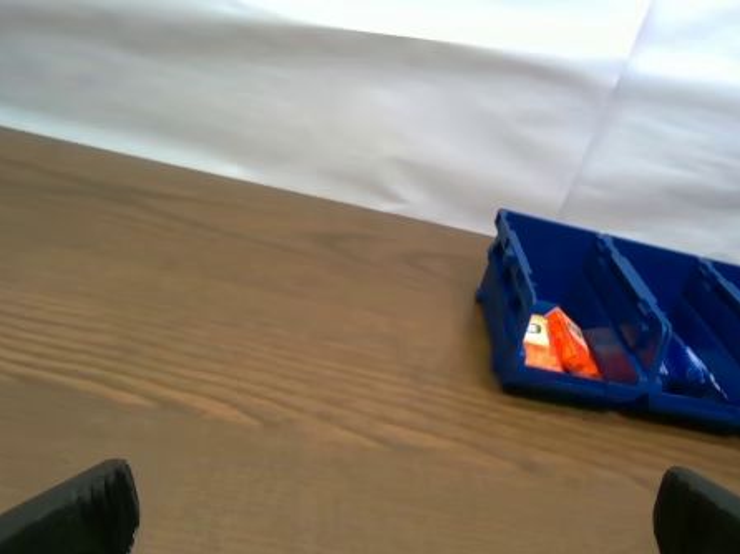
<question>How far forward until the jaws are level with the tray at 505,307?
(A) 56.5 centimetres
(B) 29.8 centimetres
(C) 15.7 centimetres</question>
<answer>B</answer>
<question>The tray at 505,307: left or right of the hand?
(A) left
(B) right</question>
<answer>B</answer>
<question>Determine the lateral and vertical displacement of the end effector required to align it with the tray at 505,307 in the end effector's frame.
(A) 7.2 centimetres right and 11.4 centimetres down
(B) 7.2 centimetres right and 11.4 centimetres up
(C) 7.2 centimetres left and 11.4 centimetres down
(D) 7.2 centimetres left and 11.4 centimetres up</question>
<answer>A</answer>
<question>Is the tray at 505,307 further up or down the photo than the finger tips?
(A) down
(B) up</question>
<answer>B</answer>
